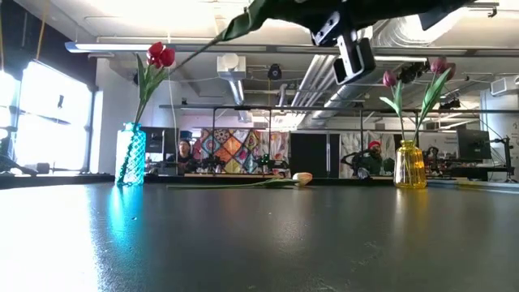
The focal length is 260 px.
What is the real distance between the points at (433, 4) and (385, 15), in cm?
6.0
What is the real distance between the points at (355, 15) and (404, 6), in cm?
6.0
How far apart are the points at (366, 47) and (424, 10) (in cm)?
12.6
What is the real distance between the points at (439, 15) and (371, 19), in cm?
7.9
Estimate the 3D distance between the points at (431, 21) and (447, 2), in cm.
2.3
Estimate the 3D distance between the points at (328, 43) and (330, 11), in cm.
9.5
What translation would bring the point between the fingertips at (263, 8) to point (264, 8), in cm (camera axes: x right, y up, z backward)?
0.2, -0.3, 0.6
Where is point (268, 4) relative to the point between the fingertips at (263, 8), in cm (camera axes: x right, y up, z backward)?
0.6, 0.3, 0.3
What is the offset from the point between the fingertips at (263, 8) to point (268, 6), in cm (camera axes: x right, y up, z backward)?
0.6, -0.1, 0.6
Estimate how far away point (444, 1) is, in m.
0.30
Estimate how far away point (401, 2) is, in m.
0.29
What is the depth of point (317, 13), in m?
0.27
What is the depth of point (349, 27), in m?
0.28
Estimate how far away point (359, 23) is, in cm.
32.1
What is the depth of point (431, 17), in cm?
31.4
